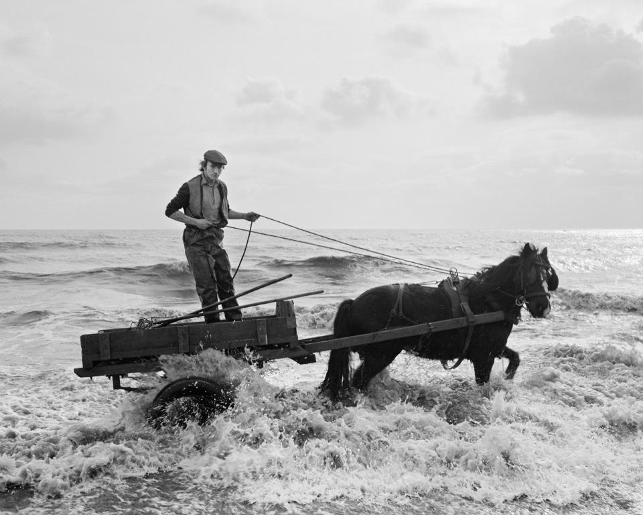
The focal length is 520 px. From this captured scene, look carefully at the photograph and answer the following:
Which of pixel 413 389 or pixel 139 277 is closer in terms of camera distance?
pixel 413 389

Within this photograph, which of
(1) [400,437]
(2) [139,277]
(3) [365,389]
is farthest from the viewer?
(2) [139,277]

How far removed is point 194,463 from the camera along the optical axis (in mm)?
3875

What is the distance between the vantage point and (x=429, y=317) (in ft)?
17.6

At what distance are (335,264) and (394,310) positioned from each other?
19.9 m

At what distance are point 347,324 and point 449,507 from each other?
221 cm

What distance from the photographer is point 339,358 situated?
5238mm

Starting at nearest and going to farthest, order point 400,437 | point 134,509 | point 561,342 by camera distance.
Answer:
point 134,509 < point 400,437 < point 561,342

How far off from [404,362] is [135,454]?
4.90 meters

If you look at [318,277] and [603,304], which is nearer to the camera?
[603,304]

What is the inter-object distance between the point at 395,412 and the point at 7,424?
3598mm

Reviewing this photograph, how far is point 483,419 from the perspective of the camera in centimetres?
507

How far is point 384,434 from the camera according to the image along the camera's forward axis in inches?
175

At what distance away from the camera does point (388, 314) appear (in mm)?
5262

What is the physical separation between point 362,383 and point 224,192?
2.39 metres

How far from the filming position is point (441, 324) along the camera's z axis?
5156mm

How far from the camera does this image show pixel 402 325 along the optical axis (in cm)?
529

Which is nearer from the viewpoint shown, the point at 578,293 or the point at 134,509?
the point at 134,509

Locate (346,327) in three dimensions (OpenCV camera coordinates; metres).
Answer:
(0.26, 0.71, 5.32)

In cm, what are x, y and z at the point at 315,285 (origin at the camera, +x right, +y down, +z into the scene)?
(-21, 103, 1933)

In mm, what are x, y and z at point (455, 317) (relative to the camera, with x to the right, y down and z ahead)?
(1375, 617, 5363)

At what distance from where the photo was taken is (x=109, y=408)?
5477 millimetres

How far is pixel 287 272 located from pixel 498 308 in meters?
18.4
